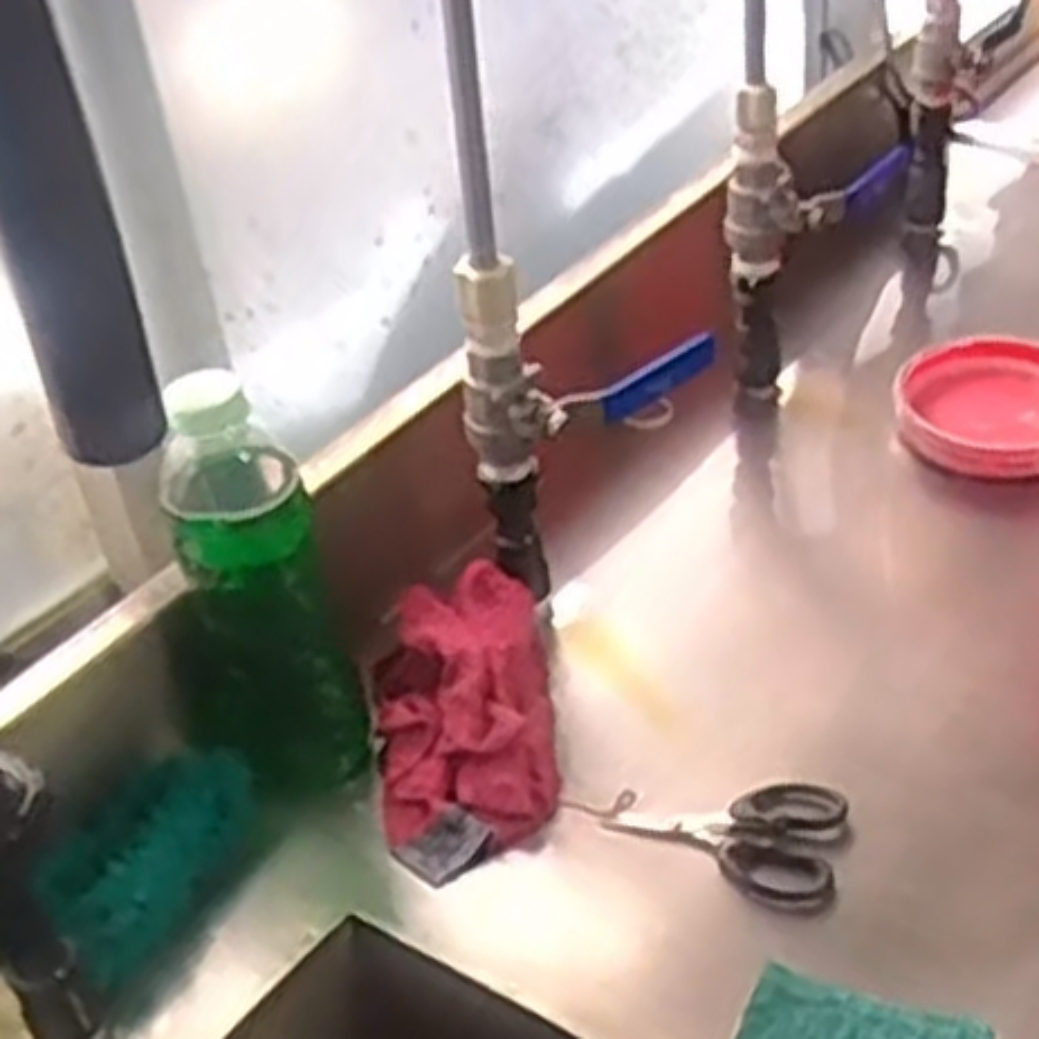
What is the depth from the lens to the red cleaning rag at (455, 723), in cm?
74.0
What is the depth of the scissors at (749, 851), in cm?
69.5
